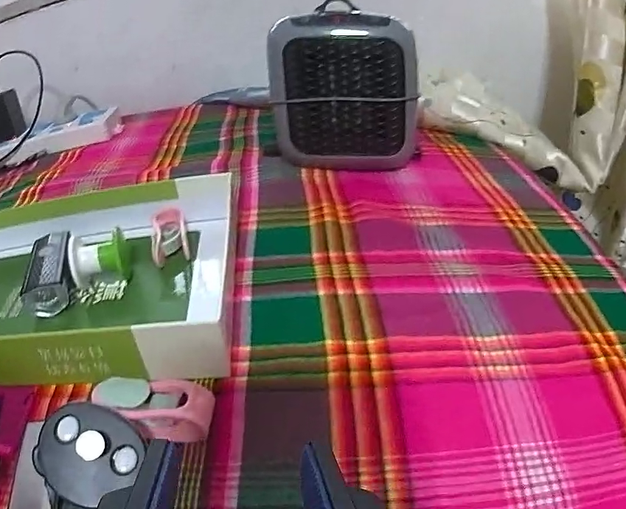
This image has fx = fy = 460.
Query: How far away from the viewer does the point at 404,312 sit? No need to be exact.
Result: 0.23 m
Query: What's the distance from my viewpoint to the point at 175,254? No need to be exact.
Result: 0.28 m
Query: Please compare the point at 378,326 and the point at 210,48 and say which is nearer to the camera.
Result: the point at 378,326
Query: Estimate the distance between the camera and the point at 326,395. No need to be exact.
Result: 0.19 m
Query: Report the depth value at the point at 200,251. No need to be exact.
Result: 0.28 m
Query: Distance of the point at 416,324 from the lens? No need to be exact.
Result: 0.23 m
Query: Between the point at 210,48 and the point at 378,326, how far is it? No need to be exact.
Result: 0.49 m
